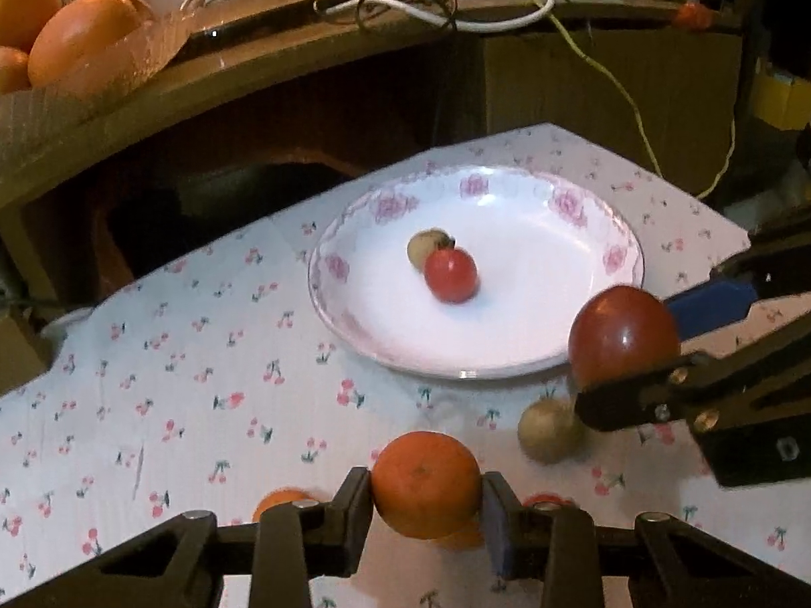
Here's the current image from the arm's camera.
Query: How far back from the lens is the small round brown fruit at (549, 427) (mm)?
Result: ~201 mm
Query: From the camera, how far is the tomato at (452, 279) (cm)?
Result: ~26.2 cm
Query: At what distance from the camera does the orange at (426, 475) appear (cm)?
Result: ~14.0 cm
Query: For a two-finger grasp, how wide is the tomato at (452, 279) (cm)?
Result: ~2.8 cm
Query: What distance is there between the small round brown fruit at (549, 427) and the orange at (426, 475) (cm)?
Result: ~7.9 cm
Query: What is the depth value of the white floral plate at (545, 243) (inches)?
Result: ~11.7 in
